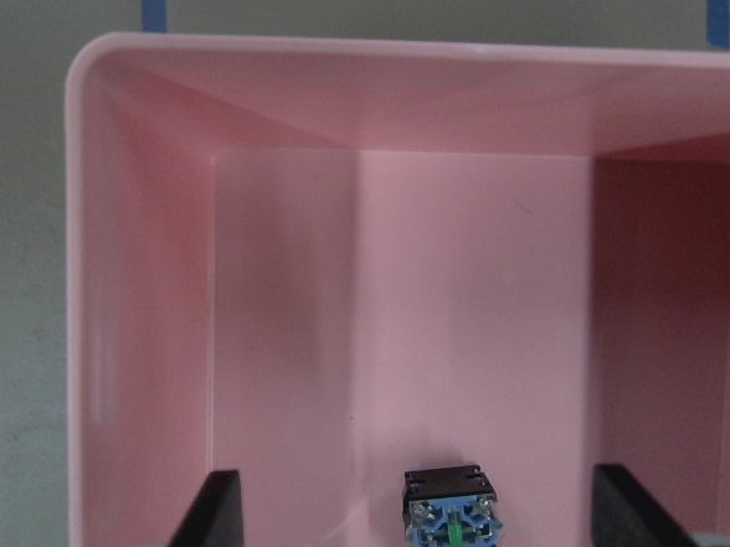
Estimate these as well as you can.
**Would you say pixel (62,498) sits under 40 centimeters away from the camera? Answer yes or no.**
Yes

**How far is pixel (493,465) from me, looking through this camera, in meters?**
0.240 meters

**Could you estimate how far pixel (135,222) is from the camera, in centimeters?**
16.8 centimeters

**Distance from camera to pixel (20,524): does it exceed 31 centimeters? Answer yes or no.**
No

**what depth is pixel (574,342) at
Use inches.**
9.4 inches

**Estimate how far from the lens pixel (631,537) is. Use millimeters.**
122 millimeters

